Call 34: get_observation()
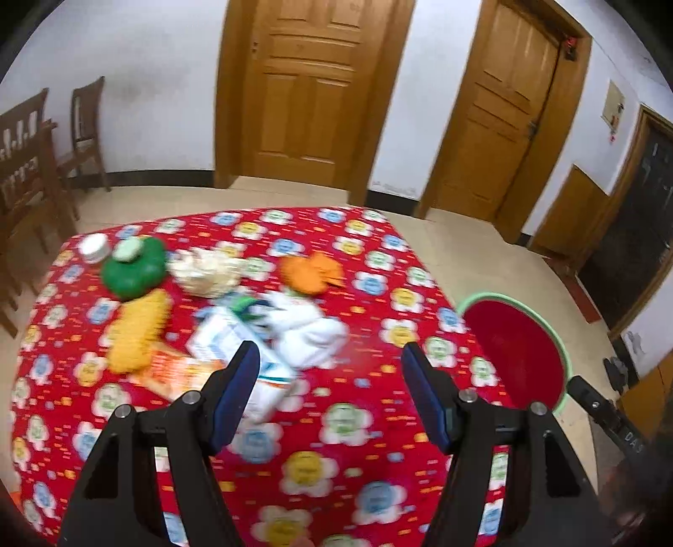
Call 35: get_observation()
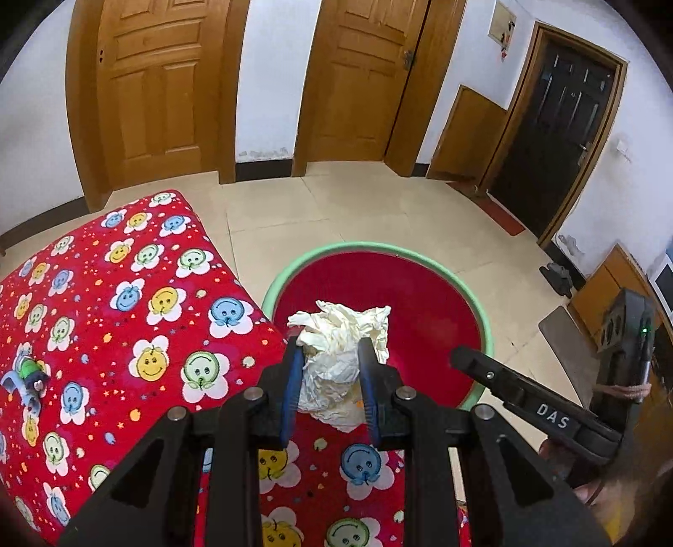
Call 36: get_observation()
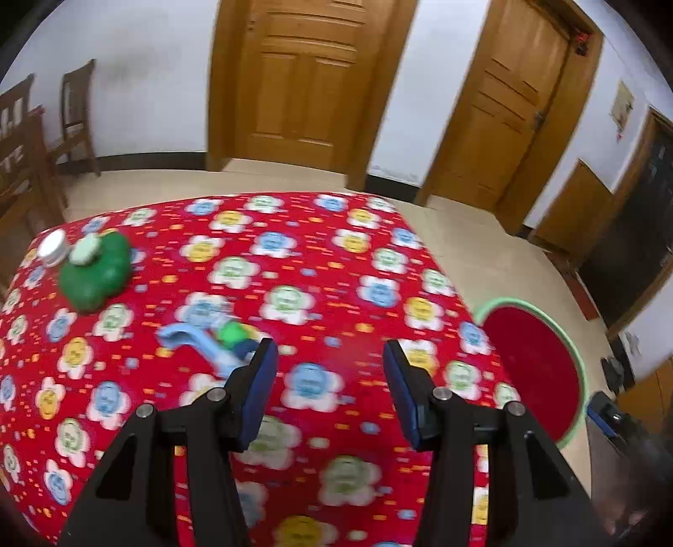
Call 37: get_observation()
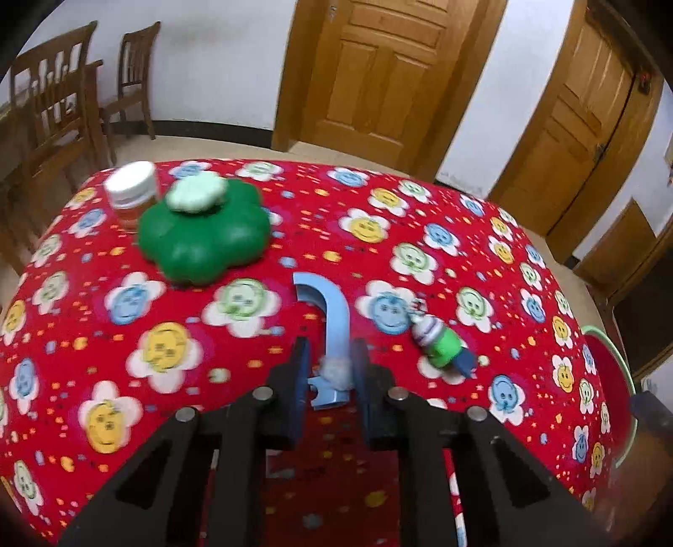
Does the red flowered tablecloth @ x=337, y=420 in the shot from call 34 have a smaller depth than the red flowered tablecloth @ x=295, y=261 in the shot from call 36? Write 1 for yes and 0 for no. 1
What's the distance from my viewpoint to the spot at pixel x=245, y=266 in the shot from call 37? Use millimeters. About 155 millimetres.
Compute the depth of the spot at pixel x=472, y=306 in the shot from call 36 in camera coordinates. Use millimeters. About 1085 millimetres.
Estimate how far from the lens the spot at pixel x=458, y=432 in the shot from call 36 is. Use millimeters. About 57 millimetres.
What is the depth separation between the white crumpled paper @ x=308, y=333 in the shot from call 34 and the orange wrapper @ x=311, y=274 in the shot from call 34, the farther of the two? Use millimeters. About 57 millimetres.
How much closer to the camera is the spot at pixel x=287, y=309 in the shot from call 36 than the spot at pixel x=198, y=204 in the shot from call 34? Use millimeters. 1145 millimetres.
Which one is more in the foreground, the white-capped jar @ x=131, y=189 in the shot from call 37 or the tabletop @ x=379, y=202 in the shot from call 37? The white-capped jar.
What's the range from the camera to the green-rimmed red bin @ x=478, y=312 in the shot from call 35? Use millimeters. About 259 millimetres.
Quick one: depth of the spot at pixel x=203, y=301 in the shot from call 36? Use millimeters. About 194 millimetres.
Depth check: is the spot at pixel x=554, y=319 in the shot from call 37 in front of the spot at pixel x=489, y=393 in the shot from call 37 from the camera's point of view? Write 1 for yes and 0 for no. 0
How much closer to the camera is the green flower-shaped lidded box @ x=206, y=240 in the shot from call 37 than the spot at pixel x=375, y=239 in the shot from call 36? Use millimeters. 162 millimetres.
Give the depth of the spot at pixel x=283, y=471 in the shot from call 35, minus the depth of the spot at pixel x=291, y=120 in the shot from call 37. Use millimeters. -1208 millimetres.
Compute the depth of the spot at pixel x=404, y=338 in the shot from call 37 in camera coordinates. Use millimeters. About 145 millimetres.
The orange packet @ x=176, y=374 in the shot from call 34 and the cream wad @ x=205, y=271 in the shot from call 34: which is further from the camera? The cream wad.
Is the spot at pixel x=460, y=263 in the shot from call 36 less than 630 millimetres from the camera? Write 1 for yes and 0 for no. 0
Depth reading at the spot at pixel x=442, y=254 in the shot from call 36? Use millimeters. About 1298 millimetres.
